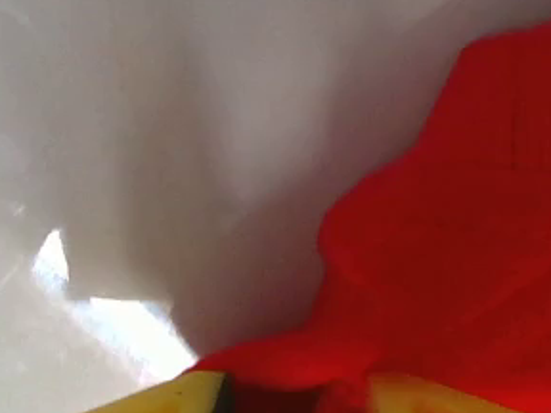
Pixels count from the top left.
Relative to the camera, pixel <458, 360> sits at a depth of 9 centimeters.
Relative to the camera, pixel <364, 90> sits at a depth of 9 centimeters.
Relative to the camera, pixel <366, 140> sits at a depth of 9 centimeters.
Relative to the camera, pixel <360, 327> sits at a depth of 9 centimeters.
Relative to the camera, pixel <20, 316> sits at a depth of 10 centimeters.
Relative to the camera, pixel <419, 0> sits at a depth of 9 centimeters.
